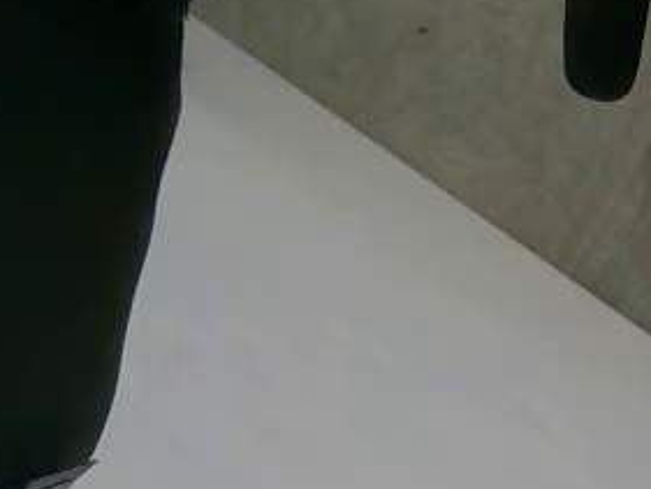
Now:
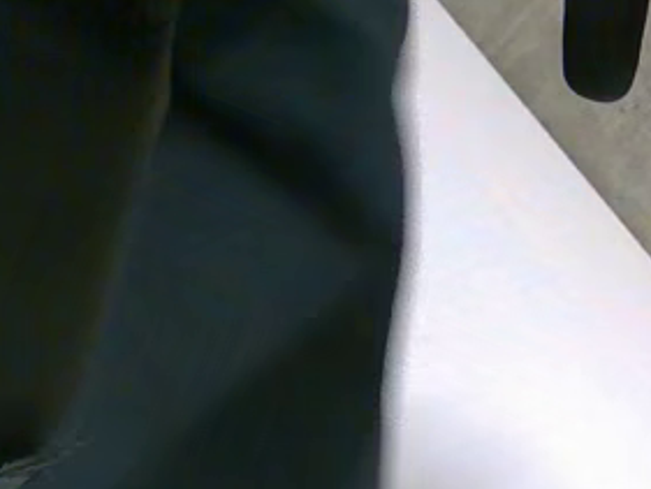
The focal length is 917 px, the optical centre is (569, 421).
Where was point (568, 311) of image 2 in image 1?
out of view
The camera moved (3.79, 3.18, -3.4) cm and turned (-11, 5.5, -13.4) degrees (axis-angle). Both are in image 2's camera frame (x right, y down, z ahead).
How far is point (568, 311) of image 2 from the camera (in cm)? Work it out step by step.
In image 1: out of view, so can't triangulate
Estimated depth ~ 53.8 cm
